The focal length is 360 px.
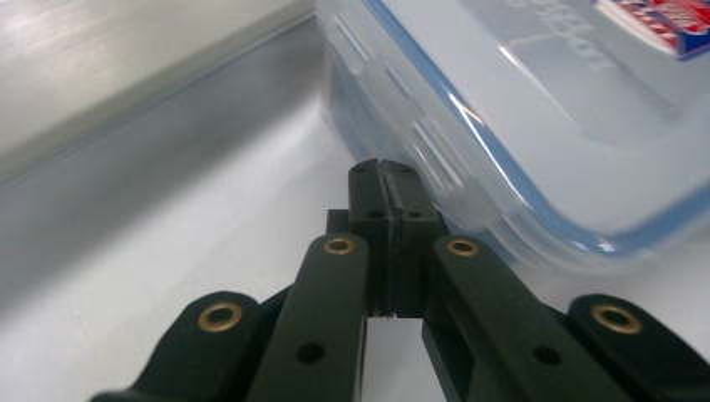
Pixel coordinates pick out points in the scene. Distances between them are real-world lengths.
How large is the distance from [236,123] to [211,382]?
12.2cm

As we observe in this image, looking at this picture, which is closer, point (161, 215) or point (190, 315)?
point (190, 315)

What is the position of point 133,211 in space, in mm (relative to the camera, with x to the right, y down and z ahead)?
(-77, 4, 126)

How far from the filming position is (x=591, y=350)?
0.056 m

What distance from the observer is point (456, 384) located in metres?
0.067

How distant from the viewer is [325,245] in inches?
3.11

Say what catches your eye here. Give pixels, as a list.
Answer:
- lid [469, 126]

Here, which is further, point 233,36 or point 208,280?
point 233,36

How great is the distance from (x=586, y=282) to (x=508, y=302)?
0.316 feet

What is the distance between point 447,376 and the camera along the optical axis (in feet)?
0.232

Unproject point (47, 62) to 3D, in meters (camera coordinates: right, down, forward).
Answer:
(-0.114, -0.051, 0.134)

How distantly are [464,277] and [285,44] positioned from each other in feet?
0.514

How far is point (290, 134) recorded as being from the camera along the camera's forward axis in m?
0.155

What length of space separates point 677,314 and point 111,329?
0.205 meters

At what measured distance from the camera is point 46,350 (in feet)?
0.334

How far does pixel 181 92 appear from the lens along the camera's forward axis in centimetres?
15.5

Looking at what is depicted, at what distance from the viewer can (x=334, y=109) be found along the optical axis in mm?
160

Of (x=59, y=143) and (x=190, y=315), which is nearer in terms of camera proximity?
(x=190, y=315)
